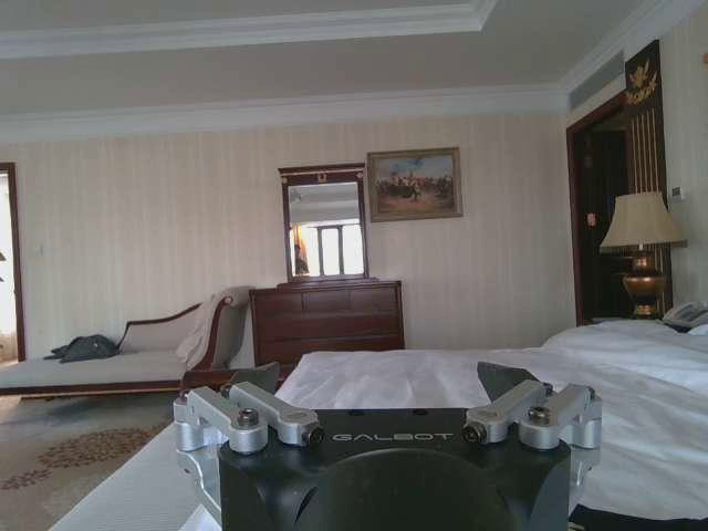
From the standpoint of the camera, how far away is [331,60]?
3095 mm

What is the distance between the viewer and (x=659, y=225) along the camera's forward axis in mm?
2394

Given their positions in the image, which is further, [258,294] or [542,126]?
[542,126]

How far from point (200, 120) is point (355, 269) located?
6.127ft

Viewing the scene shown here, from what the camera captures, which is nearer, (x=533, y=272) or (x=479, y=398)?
(x=479, y=398)

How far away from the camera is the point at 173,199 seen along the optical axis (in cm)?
378.0

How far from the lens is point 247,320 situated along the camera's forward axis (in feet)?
11.580

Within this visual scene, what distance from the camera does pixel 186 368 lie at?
304.9 cm

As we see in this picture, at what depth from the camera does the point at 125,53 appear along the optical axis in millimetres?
2822

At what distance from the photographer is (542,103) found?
12.376ft

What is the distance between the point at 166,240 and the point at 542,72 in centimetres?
344.6

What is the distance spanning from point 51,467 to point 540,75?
4.303 meters

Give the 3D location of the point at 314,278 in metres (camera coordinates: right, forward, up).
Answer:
(-0.345, 3.756, -0.059)

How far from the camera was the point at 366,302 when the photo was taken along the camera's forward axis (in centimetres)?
331.9

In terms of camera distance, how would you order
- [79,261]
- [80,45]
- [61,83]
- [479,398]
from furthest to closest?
[79,261], [61,83], [80,45], [479,398]

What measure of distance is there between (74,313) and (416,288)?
9.785ft

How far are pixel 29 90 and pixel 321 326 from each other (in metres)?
2.827

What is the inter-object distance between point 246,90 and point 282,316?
183.8 cm

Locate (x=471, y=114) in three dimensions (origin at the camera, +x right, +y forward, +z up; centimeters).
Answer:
(101.7, 377.7, 136.5)

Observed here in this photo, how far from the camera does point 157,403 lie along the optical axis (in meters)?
3.409

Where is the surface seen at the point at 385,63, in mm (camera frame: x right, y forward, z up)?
(225, 3185, 1525)

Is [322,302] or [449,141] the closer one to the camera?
[322,302]

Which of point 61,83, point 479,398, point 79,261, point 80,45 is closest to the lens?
point 479,398
